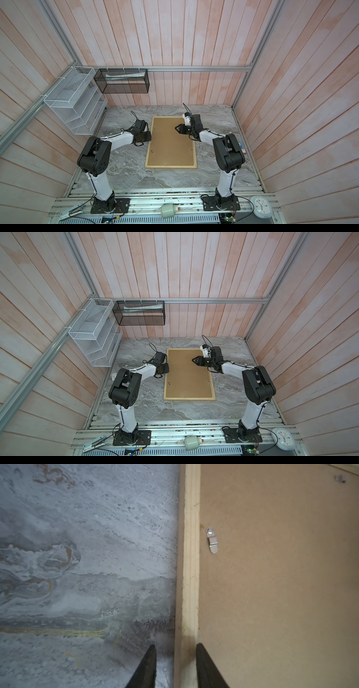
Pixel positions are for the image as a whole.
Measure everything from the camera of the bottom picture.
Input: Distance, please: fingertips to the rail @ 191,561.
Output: ~6.6 centimeters
